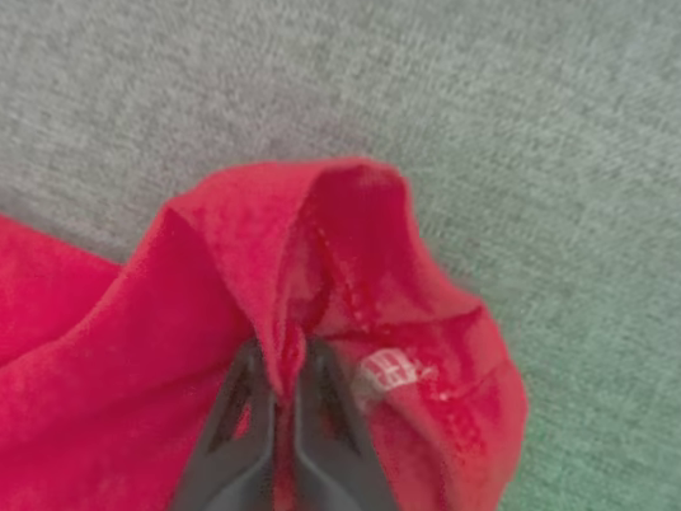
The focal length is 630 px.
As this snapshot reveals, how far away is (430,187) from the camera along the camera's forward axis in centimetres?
10.0

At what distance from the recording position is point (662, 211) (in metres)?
0.102

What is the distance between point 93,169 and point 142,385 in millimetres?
35

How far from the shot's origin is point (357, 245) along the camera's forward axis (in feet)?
0.300

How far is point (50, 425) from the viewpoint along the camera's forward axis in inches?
3.70

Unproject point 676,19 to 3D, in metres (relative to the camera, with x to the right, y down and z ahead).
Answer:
(0.052, -0.037, 0.101)

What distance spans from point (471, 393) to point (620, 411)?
2.7 centimetres

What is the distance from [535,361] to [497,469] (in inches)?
0.72

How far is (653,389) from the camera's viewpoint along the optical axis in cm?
10.3

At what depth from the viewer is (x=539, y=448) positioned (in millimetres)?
103

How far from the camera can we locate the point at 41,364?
0.091 meters

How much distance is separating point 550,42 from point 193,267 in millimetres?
65

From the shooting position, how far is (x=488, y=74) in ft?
0.328

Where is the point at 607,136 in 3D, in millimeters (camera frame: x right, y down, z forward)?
(41, -18, 101)

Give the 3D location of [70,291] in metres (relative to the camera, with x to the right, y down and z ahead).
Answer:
(-0.041, 0.006, 0.093)

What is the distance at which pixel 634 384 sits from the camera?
10.3 cm

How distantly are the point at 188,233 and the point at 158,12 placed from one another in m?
0.037

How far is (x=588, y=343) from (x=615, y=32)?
0.049 metres
